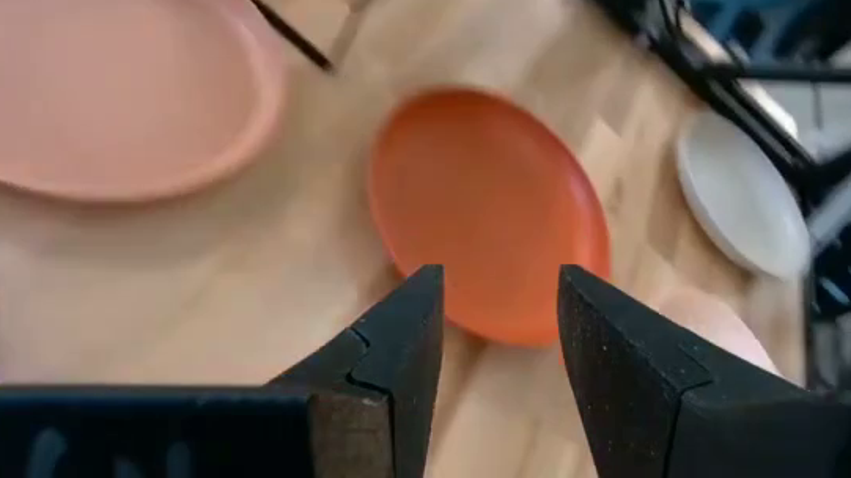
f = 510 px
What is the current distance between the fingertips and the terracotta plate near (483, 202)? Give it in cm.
27.2 cm
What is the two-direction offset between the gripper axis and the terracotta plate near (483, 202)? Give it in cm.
right by 0.6 cm, down by 7.6 cm
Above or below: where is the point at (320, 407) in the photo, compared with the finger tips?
below
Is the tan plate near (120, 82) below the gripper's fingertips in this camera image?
no
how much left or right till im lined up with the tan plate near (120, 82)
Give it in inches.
left by 8.1 in
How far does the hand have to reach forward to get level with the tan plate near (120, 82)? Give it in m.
0.196 m
